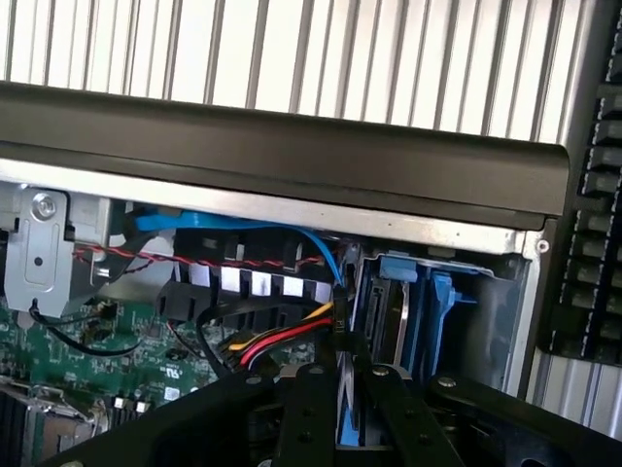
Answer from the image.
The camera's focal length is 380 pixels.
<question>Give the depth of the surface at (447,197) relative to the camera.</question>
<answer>Depth: 15.5 cm.</answer>
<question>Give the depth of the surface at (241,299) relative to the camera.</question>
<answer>Depth: 24.6 cm.</answer>
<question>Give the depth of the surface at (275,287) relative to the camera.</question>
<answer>Depth: 24.2 cm.</answer>
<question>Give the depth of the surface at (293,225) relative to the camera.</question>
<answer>Depth: 16.5 cm.</answer>
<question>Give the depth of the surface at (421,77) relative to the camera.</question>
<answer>Depth: 32.7 cm.</answer>
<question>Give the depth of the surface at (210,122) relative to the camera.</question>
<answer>Depth: 16.7 cm.</answer>
